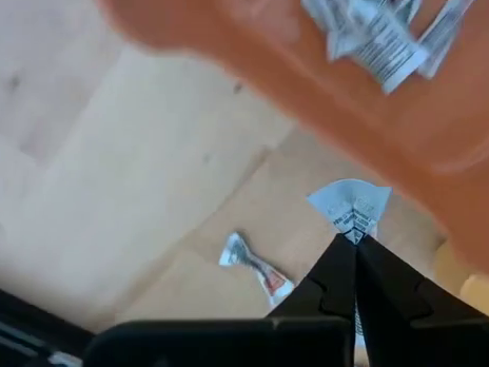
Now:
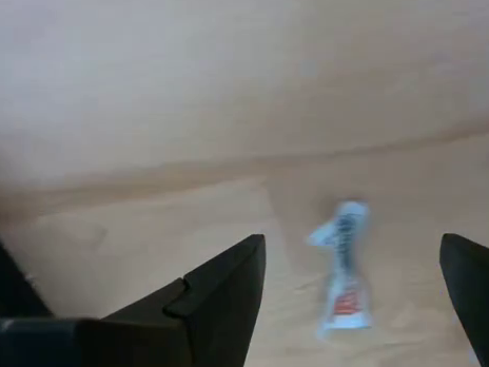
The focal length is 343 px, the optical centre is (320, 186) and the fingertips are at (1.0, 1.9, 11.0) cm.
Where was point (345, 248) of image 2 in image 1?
[245, 256]
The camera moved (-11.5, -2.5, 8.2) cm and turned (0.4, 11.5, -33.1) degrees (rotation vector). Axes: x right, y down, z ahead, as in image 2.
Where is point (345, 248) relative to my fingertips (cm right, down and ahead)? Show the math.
In image 1: (245, 256)
Lens distortion: small
With the camera's turn undone = (245, 256) rotated by (-0.4, -11.5, 33.1) degrees = (142, 187)
Parallax in x = 142 - 345 = -203 px
Pixels from centre = 142 - 320 = -178 px
Depth = (focal length * move right - pixels from centre * move ahead) / parallax = (343 * (-11.5) - (-178) * 8.2) / (-203) = (-3944.5 - (-1459.6)) / (-203) = -2484.9 / (-203) = 12.2 cm
Right of the camera = (x - centre x) * depth / focal length = (345 - 320) * 12.2 / 343 = 0.9 cm
Down from the camera = (y - centre y) * depth / focal length = (248 - 186) * 12.2 / 343 = 2.2 cm
Offset = (right, down, depth) - fingertips = (0.9, 2.2, 12.2) - (1.0, 1.9, 11.0) = (-0.1, 0.3, 1.2) cm
Would the fingertips close on that exact spot? maybe
